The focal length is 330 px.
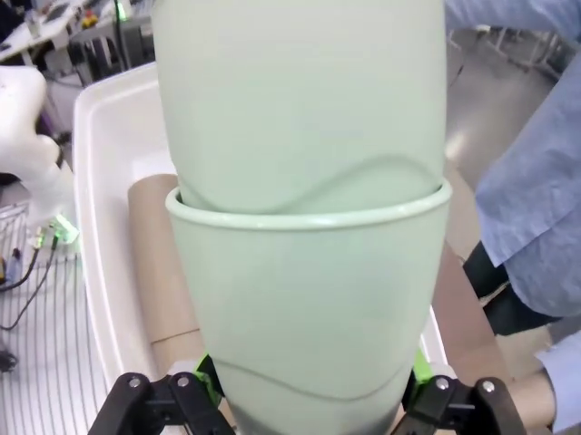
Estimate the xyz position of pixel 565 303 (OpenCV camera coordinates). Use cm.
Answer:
(48.8, 13.1, 42.1)

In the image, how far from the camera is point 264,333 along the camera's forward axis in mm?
70

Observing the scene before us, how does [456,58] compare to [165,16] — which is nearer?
[165,16]

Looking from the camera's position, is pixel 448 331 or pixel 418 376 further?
pixel 448 331

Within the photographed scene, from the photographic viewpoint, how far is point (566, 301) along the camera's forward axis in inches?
16.29

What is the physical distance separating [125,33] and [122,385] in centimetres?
227.5

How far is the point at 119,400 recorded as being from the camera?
0.250 ft

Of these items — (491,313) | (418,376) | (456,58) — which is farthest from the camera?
(456,58)

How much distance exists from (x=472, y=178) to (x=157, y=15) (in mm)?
2296

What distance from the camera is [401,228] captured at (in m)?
0.061

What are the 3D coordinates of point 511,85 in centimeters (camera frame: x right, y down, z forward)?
(254.9, -167.3, 288.6)

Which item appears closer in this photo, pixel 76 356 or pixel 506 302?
pixel 76 356

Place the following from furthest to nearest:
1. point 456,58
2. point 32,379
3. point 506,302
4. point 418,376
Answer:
1. point 456,58
2. point 506,302
3. point 32,379
4. point 418,376

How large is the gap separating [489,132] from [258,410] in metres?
2.877

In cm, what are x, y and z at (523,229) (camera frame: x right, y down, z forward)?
(42.6, 0.0, 49.1)

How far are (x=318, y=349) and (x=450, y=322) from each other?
1.659 feet

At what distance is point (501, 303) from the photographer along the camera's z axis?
732 mm

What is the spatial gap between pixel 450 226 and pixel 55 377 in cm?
189.3

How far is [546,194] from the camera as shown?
421 millimetres

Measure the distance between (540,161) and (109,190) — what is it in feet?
1.998

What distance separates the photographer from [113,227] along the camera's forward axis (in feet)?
0.886

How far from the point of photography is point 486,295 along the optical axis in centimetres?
87.6

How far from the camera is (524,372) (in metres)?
1.227
